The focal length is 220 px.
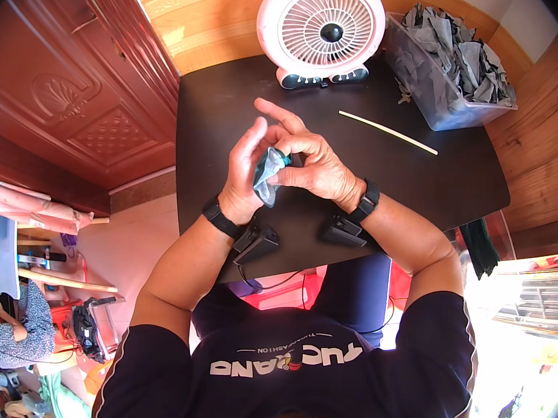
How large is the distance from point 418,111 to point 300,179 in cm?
38.6

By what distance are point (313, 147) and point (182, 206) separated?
0.254 metres

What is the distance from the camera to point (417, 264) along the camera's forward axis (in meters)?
0.283

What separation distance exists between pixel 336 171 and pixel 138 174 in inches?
50.71

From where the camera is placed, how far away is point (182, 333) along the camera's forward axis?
248mm

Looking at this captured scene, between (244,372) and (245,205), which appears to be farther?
(245,205)

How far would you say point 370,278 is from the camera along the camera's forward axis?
1.236 feet

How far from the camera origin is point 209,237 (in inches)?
11.22

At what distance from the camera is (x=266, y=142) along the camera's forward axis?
0.923 ft

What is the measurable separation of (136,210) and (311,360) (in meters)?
1.328

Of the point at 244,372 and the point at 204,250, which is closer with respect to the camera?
the point at 244,372

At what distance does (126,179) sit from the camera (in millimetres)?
1158

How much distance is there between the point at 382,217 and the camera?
285 millimetres

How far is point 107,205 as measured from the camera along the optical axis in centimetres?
117.4

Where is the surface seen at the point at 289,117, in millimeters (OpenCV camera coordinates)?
(14, -117, 271)

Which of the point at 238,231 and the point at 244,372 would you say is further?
the point at 238,231

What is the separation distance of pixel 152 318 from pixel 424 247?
0.387 meters

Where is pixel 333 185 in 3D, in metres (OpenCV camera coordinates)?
(0.067, -0.029, 0.271)

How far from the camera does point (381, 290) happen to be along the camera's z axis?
0.384m

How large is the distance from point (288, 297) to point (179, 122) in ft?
2.431

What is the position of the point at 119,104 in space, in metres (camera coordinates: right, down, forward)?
(-0.606, -0.407, 0.626)
